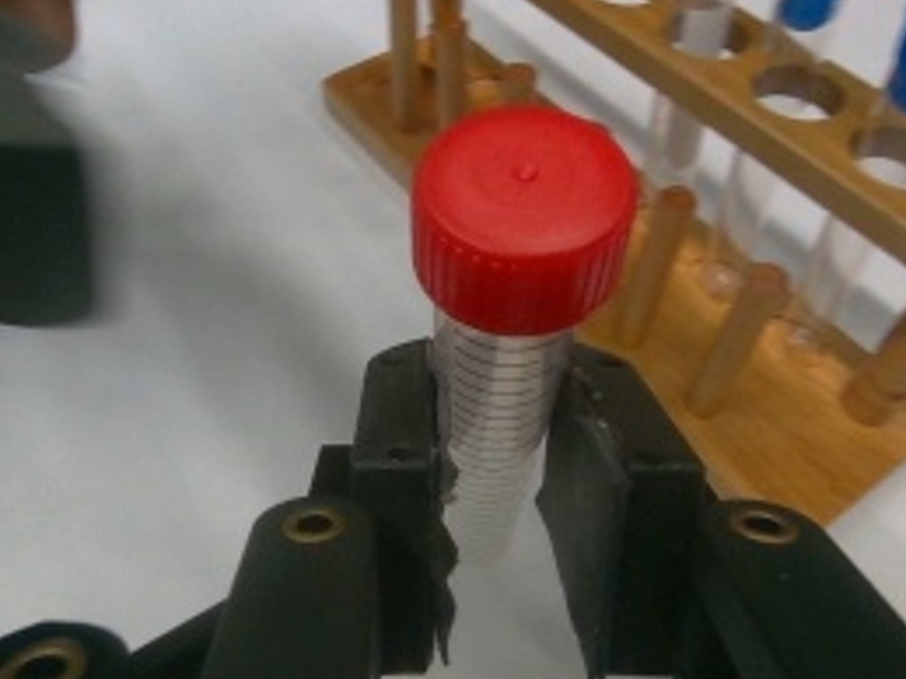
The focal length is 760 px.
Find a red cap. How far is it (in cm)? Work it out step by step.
Pixel: (526, 176)
Endpoints: (524, 110), (524, 334)
Size in the image = 334 − 110 = 224 px
Physical size ≈ 1.8 cm
Distance = focal length × physical size / size in the image = 760 × 1.8 / 224 = 6.1 cm
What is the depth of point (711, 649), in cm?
7.1
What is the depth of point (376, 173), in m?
0.30
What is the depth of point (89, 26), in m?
0.36
